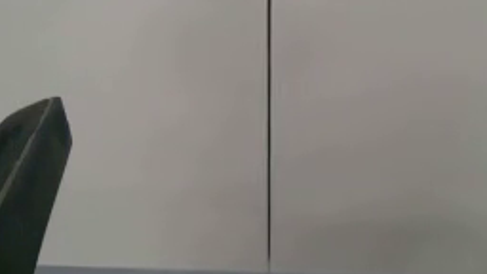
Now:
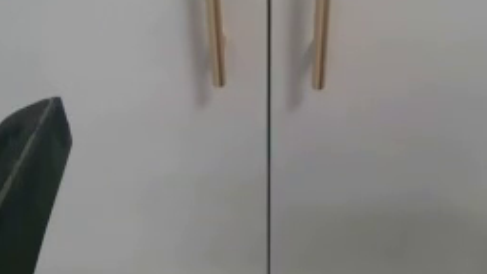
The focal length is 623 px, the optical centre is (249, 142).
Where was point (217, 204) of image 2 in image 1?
[209, 100]
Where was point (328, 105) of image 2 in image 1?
out of view
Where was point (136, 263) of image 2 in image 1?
[116, 181]
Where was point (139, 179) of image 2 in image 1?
[117, 65]
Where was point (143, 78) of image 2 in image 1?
out of view
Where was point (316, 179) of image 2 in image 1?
[325, 64]
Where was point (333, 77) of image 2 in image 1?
out of view
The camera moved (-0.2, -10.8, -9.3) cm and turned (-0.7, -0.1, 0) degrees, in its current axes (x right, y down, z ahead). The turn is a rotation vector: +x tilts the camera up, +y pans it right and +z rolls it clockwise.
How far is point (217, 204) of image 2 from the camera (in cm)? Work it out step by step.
Same point in image 1: (209, 100)
Lens distortion: small
Corrected for the turn = (209, 100) rotated by (0.7, 0.1, 0) degrees = (210, 92)
Disparity in y = 92 - 204 = -112 px
Pixels from centre = 92 - 142 = -50 px
Depth = (focal length × move down - pixels from centre × move ahead) / disparity = (623 × (-10.8) - (-50) × (-9.3)) / (-112) = (-6728.4 - 465) / (-112) = -7193.4 / (-112) = 64.2 cm
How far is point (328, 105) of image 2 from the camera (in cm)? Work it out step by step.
Same point in image 1: out of view, so can't triangulate
Depth by eye ≈ 54.9 cm
